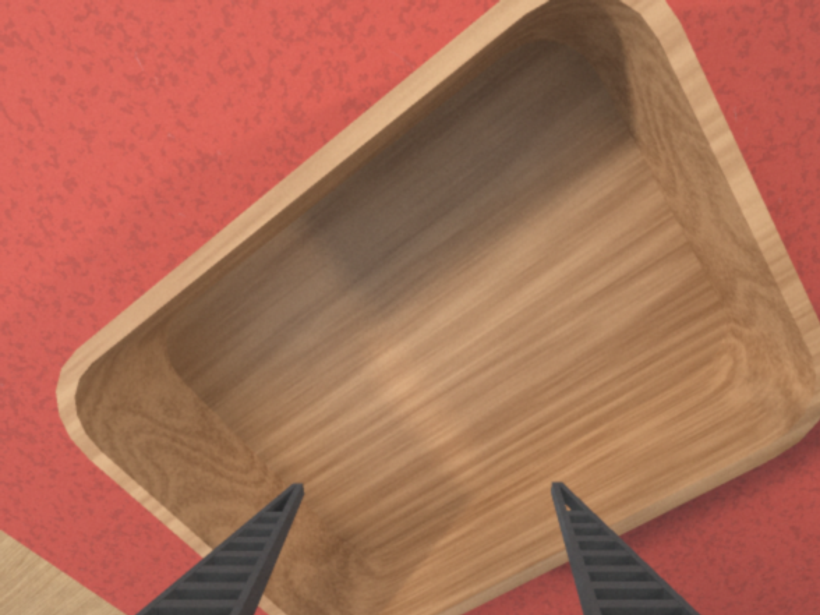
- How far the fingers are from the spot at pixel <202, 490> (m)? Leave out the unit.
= 0.151
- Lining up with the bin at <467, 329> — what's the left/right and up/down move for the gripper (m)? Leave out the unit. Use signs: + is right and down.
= (0.015, -0.007)
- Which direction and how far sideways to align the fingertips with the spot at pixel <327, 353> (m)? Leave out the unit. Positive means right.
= -0.061
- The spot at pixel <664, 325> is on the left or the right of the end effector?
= right
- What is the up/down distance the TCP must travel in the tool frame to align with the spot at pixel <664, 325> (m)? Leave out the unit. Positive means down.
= -0.010
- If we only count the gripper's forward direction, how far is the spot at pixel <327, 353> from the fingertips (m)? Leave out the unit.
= 0.120
